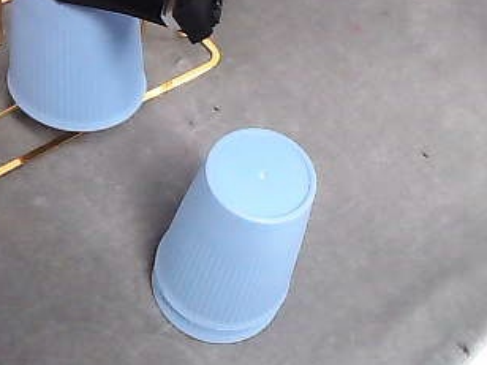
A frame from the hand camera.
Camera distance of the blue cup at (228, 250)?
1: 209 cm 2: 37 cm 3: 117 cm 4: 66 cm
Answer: 2
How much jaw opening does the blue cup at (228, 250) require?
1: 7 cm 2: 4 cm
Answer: 1
